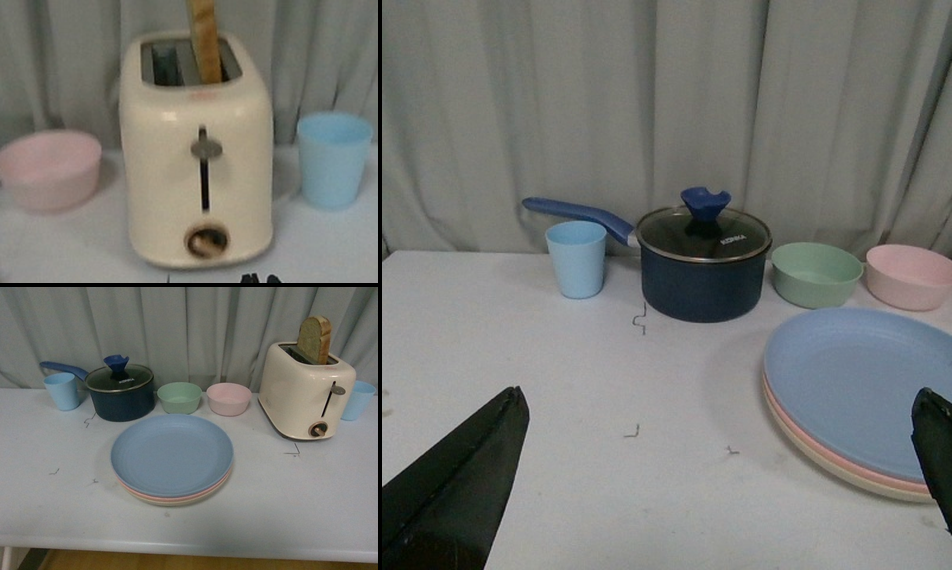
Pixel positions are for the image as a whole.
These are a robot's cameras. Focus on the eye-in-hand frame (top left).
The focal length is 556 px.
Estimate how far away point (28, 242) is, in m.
0.56
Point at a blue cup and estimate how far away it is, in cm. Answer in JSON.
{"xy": [332, 161], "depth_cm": 55.8}
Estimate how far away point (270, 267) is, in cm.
51.3
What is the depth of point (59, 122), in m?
0.68
